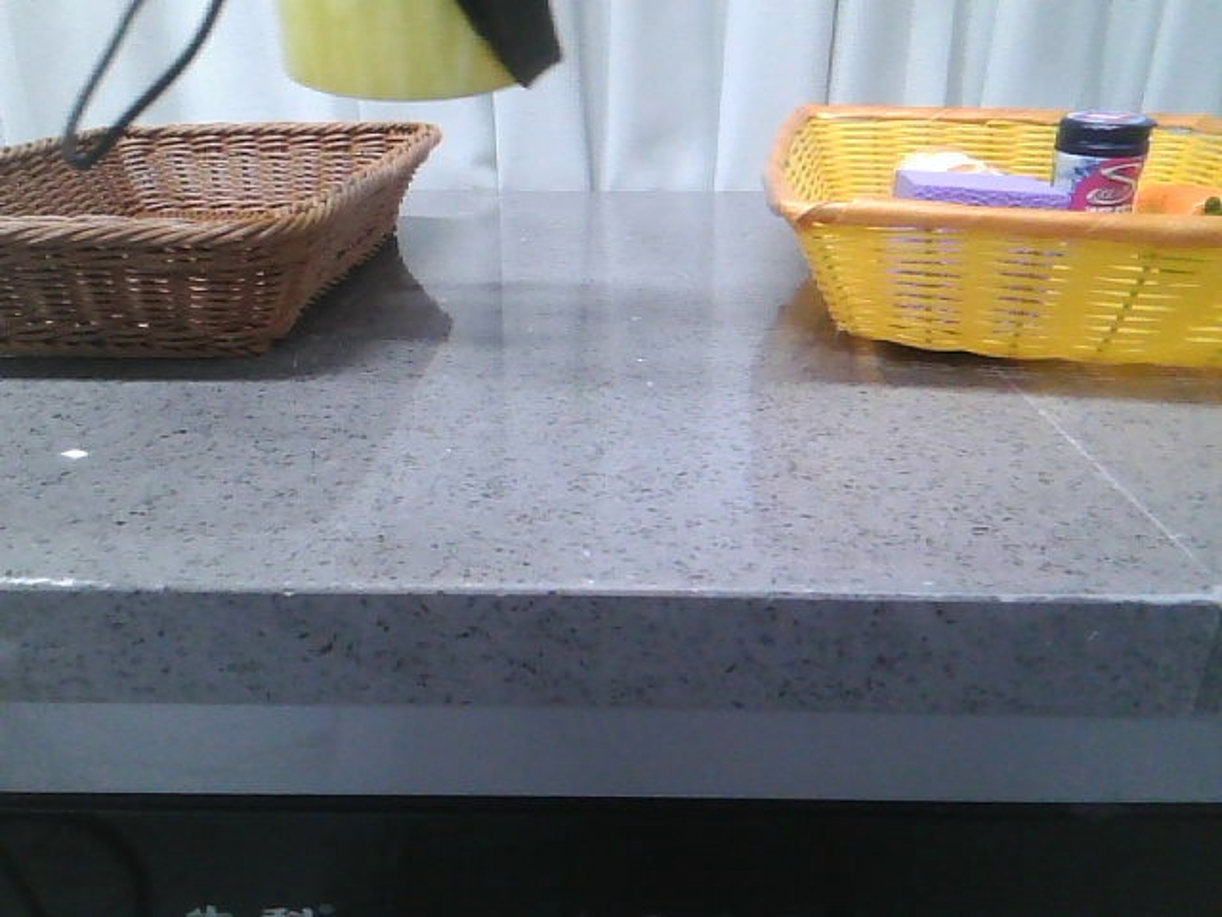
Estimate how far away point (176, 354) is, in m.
0.409
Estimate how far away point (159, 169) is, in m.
0.663
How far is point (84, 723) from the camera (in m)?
0.293
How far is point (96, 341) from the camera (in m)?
0.402
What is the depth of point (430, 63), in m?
0.361
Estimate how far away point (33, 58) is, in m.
0.801
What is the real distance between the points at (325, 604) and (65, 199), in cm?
46.6
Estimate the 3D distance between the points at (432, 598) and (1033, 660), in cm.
16.3
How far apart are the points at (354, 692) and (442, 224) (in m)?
0.652
